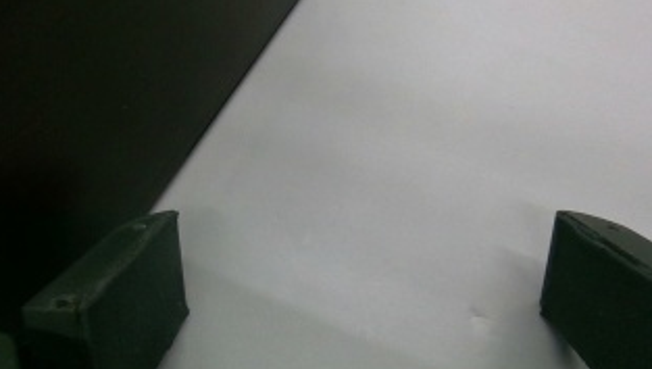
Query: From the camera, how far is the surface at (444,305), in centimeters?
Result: 13.1 centimeters.
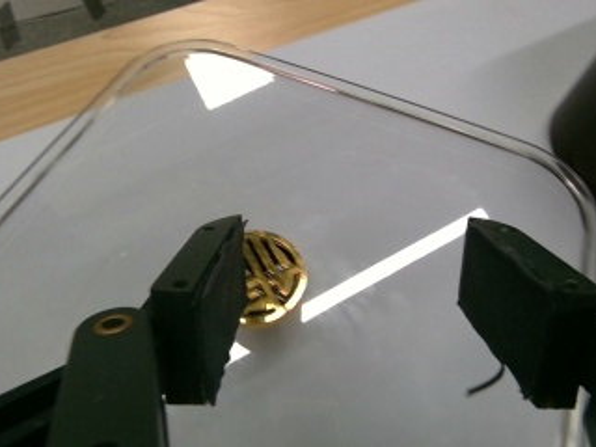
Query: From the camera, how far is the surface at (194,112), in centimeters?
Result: 21.6 centimeters.
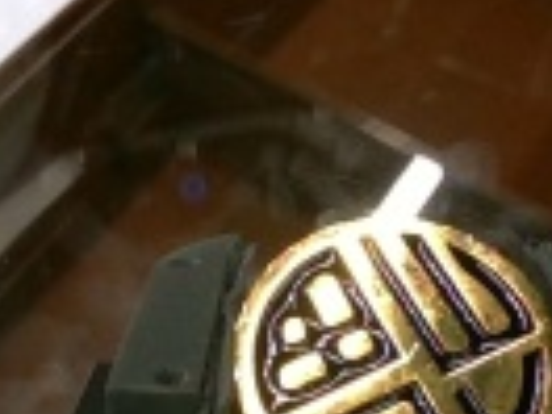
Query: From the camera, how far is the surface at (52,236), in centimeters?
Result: 23.6 centimeters.
